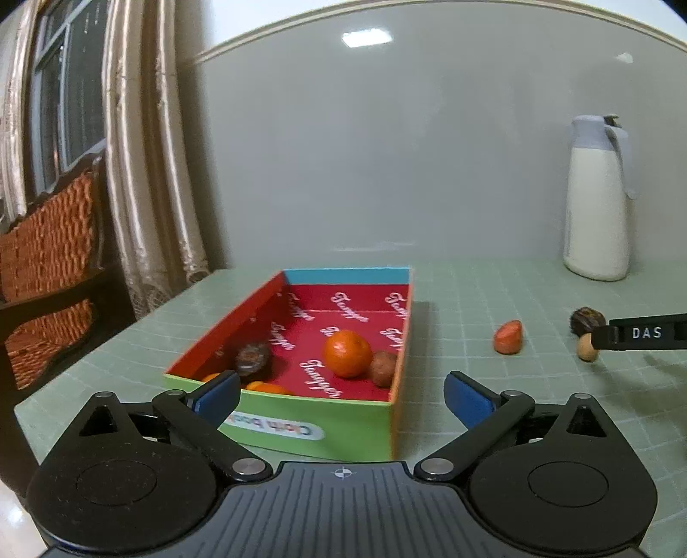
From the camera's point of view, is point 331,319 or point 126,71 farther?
point 126,71

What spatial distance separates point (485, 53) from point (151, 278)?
0.84 meters

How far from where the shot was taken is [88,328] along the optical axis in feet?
2.17

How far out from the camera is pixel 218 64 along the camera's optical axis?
0.57 m

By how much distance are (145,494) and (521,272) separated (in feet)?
1.83

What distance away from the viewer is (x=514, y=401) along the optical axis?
0.09m

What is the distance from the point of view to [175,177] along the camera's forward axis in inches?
24.58

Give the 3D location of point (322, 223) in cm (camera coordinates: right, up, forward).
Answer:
(-4.1, 15.1, 65.5)

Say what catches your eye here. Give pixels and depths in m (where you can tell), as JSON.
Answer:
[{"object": "dark fruit", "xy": [253, 361], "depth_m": 0.285}, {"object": "colourful box", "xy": [301, 425], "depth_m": 0.189}, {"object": "brown round fruit", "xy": [383, 368], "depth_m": 0.253}, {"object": "wooden chair", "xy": [47, 258]}]

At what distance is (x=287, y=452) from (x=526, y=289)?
393mm

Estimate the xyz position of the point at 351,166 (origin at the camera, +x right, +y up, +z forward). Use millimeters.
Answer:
(16, 254, 594)

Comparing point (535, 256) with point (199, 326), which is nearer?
point (199, 326)

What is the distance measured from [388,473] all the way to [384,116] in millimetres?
611

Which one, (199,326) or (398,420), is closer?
(398,420)

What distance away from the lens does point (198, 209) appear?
73.4 centimetres

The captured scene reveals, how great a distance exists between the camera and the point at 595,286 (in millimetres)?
388

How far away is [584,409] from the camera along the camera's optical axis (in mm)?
75

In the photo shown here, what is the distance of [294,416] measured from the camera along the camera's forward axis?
0.19 metres
